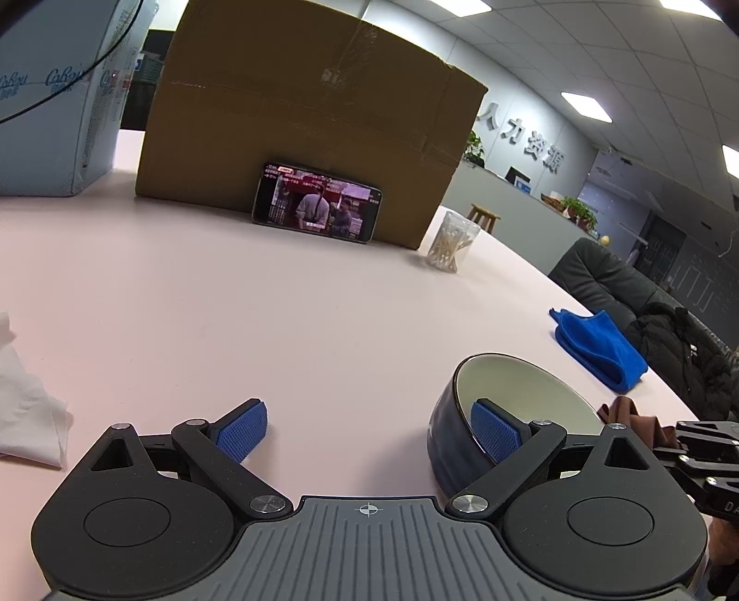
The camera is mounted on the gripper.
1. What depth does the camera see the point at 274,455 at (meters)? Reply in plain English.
It's 0.152m away.
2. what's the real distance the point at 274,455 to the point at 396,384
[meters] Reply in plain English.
I get 0.107m.
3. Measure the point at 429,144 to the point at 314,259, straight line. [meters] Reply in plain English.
Roughly 0.246m.
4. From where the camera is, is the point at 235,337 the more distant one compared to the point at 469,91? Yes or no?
no
